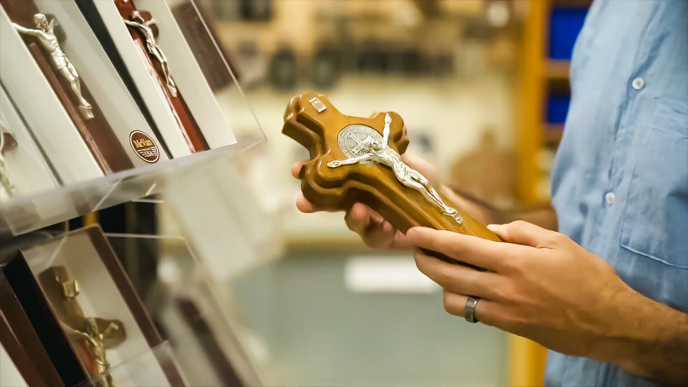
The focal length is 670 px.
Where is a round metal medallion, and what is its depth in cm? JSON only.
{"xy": [356, 139], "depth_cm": 52.7}
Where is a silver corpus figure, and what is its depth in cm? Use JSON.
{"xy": [397, 167], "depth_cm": 49.9}
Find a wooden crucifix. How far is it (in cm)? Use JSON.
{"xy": [369, 167], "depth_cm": 50.1}
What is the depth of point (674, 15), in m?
0.52
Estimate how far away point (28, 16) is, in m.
0.40
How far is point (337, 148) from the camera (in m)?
0.52
